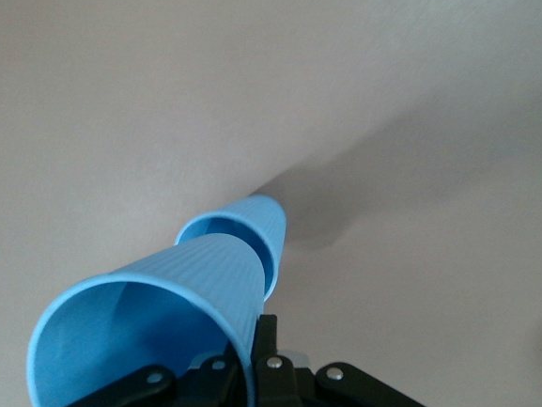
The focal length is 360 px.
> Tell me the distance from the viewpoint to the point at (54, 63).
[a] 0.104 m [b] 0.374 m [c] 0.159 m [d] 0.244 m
b
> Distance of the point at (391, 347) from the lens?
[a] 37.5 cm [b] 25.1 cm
a
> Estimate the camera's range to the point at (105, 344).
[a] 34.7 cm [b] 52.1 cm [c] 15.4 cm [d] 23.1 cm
c
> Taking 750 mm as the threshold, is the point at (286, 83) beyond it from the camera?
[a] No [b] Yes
a
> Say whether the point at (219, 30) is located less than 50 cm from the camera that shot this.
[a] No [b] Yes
b
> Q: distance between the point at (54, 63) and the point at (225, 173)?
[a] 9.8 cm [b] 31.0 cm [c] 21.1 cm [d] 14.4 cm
c
